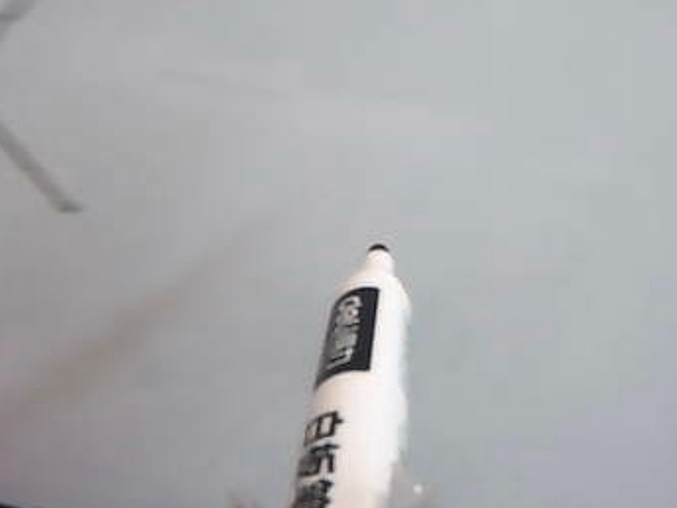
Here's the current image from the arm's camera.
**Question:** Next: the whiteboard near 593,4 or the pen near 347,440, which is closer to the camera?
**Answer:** Closer: the pen

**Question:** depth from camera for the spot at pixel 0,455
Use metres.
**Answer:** The spot at pixel 0,455 sits about 0.439 metres away.

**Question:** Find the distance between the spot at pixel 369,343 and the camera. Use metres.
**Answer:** It's 0.140 metres away.

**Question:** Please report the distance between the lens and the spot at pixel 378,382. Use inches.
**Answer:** Depth: 5.2 inches.

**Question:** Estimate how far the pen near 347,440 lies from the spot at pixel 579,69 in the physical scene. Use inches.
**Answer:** 8.4 inches or so.

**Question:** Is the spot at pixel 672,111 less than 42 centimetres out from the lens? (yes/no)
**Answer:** yes

